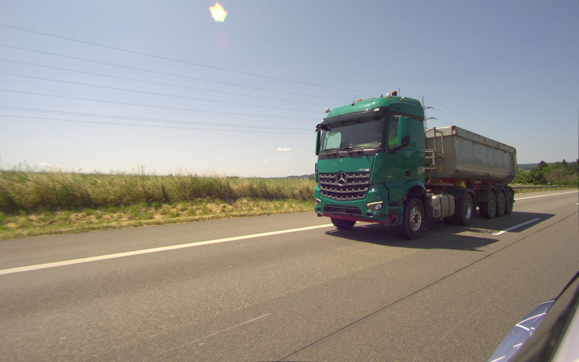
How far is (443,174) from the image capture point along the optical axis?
10.2m

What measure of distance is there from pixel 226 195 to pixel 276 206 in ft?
8.77

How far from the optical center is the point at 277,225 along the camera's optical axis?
9.67 m

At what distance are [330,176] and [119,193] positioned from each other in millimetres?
8776

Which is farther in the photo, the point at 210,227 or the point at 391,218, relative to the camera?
the point at 210,227

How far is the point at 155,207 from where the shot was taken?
12.4 m

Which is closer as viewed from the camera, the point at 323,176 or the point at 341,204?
the point at 341,204

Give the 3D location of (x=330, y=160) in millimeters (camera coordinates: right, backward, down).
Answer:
(1246, -8346, -471)

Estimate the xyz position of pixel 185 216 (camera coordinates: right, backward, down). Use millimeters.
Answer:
(-4022, -12060, 1523)

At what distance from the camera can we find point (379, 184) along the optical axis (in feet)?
23.6

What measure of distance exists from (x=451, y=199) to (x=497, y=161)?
16.6 ft

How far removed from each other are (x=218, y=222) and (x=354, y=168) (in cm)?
523

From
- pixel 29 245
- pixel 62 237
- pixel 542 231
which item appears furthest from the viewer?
pixel 542 231

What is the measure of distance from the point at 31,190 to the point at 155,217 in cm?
413

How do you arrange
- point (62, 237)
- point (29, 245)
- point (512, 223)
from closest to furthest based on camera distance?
point (29, 245) < point (62, 237) < point (512, 223)

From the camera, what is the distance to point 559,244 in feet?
23.0

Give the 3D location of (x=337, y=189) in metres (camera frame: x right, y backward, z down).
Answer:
(1.41, -8.13, 0.31)

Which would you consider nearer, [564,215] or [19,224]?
[19,224]

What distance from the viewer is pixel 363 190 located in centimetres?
742

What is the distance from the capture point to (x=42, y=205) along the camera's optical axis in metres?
10.4

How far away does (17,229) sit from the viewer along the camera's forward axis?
8715 millimetres

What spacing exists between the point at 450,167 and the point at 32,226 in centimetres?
1339

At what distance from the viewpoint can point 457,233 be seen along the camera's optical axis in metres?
8.43
